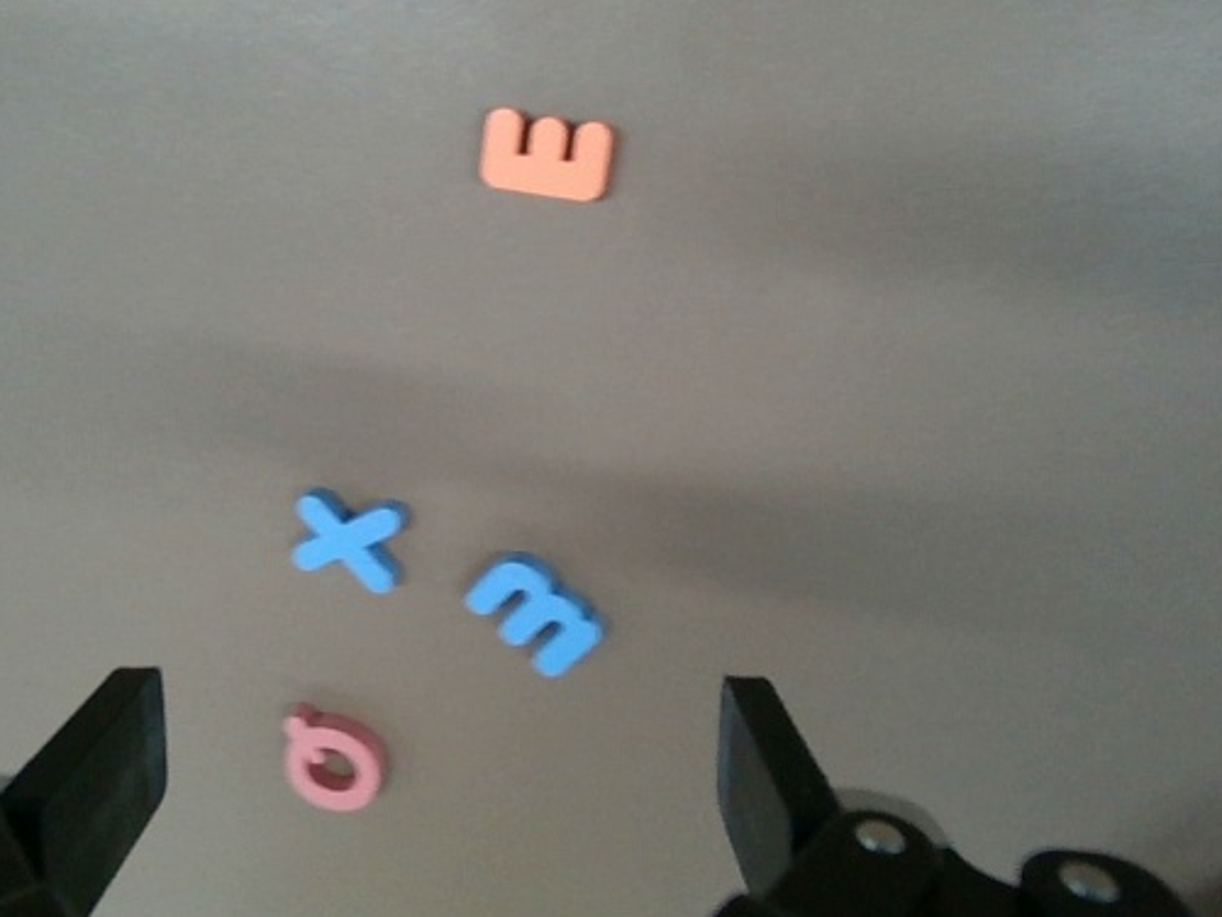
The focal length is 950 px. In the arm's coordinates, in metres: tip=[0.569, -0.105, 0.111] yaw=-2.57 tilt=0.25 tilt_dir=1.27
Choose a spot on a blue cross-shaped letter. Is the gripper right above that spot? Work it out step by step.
Blue cross-shaped letter: pixel (345, 537)
Where the gripper would land: (545, 477)
Offset right in the picture ≈ -0.061 m
Offset up in the picture ≈ -0.020 m
Picture right, in the arm's axes = (cos(yaw), sin(yaw)) = (cos(-2.57), sin(-2.57)) = (-0.841, -0.541)
Picture up, in the arm's axes = (-sin(yaw), cos(yaw)) = (0.541, -0.841)
Move = offset right × picture right + offset up × picture up = -0.061 × (-0.841, -0.541) + (-0.020) × (0.541, -0.841) = (0.040, 0.050) m
Goal = tip + move = (0.569, -0.105) + (0.040, 0.050) = (0.609, -0.055) m
Length of the move = √(0.040² + 0.050²) = 0.064 m
Lined up (within 0.02 m)? 0.064 ≥ 0.02, so no
